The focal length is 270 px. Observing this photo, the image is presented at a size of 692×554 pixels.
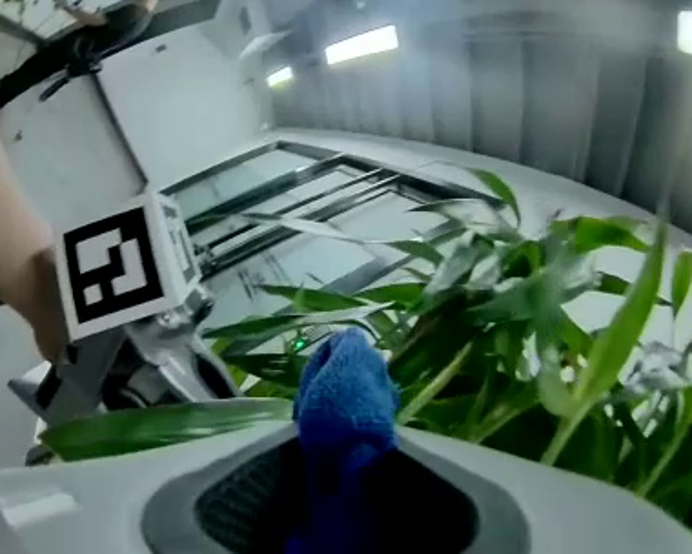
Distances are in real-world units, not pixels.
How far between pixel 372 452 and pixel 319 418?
0.021 m

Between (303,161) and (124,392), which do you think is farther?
(303,161)

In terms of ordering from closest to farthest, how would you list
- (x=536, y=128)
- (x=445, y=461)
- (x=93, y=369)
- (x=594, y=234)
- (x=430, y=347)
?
(x=445, y=461) → (x=93, y=369) → (x=430, y=347) → (x=594, y=234) → (x=536, y=128)

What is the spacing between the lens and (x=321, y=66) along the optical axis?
3289 millimetres

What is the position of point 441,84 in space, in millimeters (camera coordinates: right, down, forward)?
(834, -1696, 2089)

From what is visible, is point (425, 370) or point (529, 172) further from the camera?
point (529, 172)

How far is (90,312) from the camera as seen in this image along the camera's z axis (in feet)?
0.356

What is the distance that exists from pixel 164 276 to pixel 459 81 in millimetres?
2637

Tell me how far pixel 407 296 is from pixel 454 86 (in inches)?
95.08

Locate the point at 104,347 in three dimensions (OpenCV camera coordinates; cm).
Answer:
(-12.4, 3.5, 11.2)

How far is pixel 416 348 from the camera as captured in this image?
19.4 cm

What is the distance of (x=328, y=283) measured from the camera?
4.075ft

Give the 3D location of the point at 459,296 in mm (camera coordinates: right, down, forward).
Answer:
(82, 13, 190)

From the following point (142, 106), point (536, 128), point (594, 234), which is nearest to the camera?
point (594, 234)

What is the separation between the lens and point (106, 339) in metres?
0.112

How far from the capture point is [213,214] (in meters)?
2.348

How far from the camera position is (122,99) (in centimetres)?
321.6

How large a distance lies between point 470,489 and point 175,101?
17.724ft

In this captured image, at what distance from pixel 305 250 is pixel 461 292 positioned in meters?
1.390

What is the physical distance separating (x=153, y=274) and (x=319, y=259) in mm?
1310

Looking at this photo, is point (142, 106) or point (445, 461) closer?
point (445, 461)

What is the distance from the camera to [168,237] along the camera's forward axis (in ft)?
0.446

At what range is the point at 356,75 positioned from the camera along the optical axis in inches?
114.00
